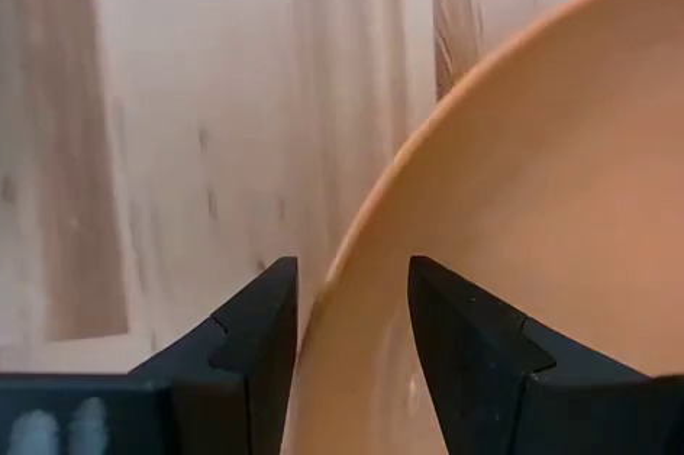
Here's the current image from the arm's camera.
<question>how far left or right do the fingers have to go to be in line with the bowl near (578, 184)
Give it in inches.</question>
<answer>2.7 inches to the right</answer>
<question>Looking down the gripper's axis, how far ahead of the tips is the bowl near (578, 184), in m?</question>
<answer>Roughly 0.035 meters</answer>
